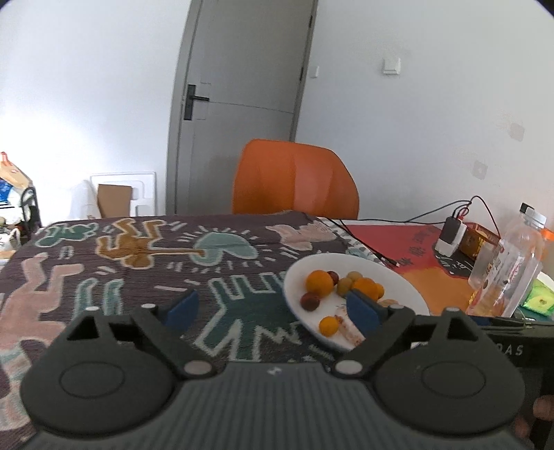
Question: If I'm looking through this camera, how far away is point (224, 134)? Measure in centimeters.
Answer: 160.2 cm.

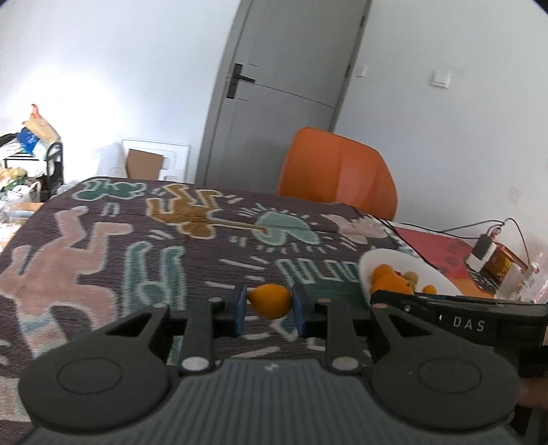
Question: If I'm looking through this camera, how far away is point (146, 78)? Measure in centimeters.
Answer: 125.2 cm.

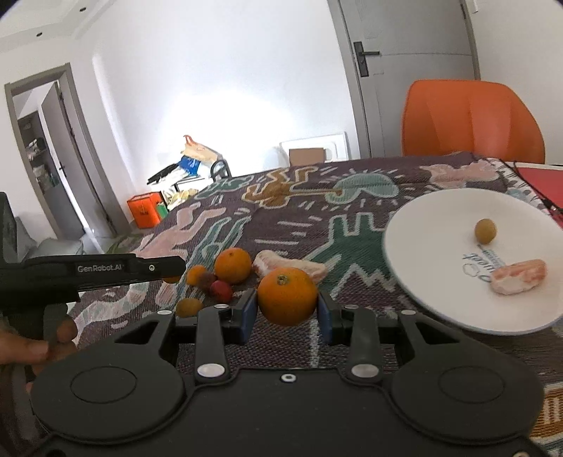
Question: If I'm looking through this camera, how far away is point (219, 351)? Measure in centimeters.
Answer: 6.5 cm.

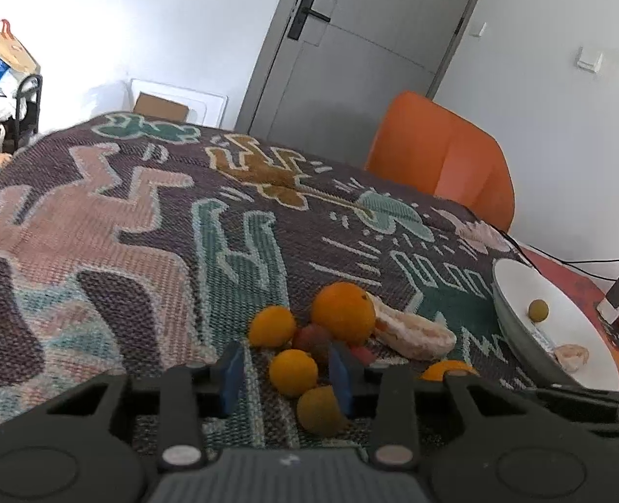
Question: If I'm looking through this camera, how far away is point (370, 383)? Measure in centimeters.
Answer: 10.0 cm.

